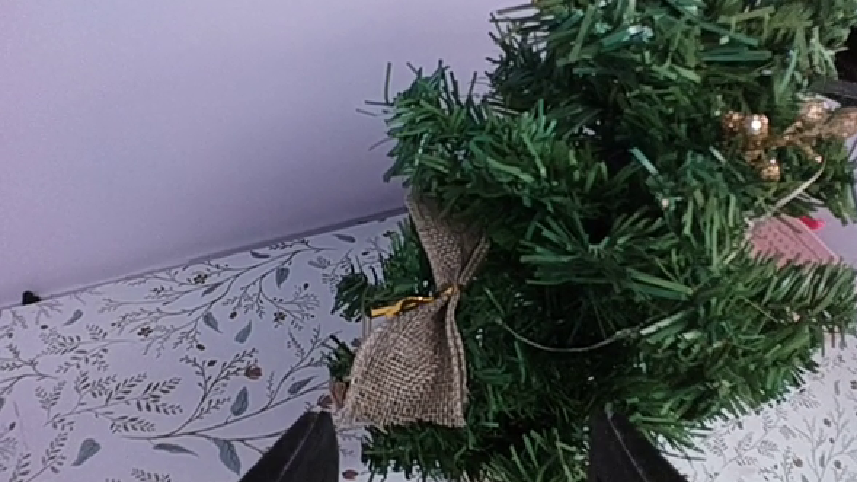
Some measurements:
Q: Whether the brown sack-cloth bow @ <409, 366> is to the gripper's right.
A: nope
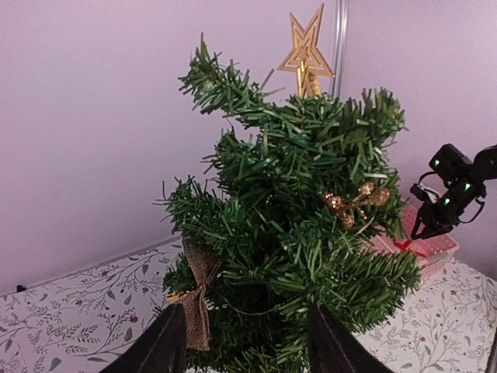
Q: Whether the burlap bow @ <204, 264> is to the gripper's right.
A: nope
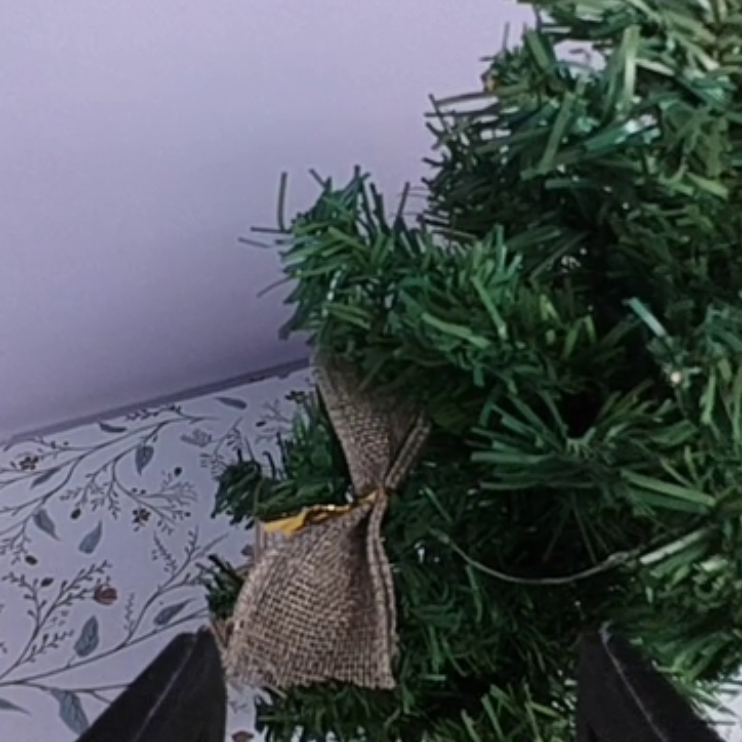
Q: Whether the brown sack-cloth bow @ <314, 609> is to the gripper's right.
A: nope
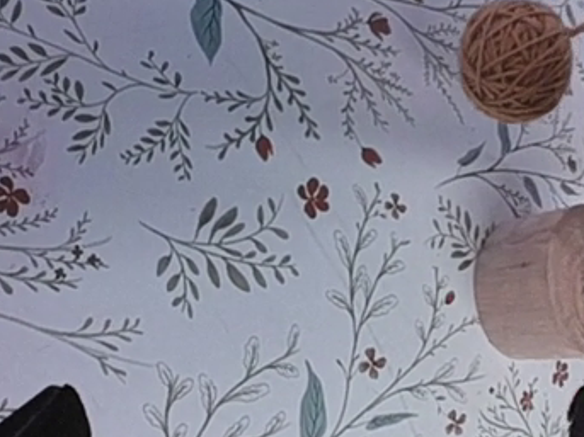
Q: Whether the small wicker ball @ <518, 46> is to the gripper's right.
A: yep
